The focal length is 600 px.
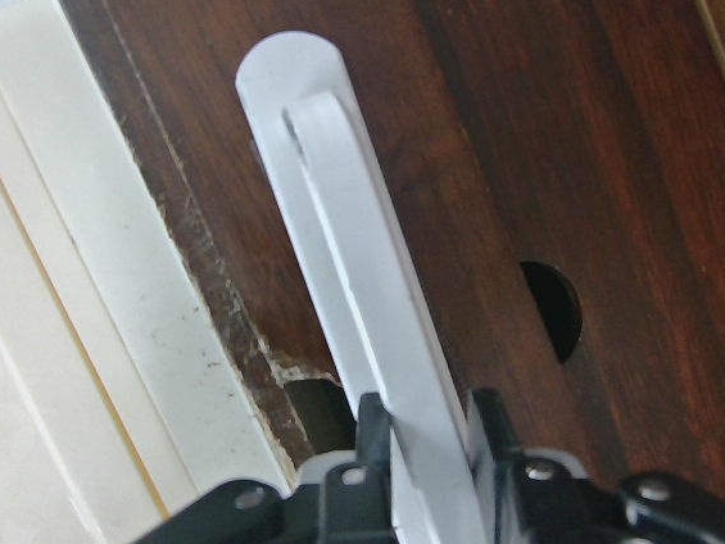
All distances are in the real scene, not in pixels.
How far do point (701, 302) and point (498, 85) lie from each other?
0.103 metres

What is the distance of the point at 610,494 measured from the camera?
0.359ft

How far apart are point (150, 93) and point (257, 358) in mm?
88

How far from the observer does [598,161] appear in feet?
0.650

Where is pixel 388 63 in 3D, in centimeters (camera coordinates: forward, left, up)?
(18.8, -0.8, 6.5)

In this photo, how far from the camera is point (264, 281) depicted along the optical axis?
7.53 inches

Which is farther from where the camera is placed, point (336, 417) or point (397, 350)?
point (336, 417)

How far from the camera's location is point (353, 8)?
18.6 centimetres

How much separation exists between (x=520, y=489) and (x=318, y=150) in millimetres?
87

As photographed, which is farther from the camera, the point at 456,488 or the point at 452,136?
the point at 452,136

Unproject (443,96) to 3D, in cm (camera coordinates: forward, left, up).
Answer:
(18.9, -2.6, 5.6)

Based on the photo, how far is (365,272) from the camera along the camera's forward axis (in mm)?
145

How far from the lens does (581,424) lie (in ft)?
0.662

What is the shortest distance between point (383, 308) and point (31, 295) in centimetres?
11.7

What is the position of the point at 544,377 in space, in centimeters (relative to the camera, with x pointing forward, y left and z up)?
(19.4, -6.0, -3.5)

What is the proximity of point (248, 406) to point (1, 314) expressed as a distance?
8.1cm

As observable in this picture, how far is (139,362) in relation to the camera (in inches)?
7.65

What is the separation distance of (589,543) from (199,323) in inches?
5.60

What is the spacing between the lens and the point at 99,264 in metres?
0.192

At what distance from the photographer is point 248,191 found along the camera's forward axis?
0.623 feet
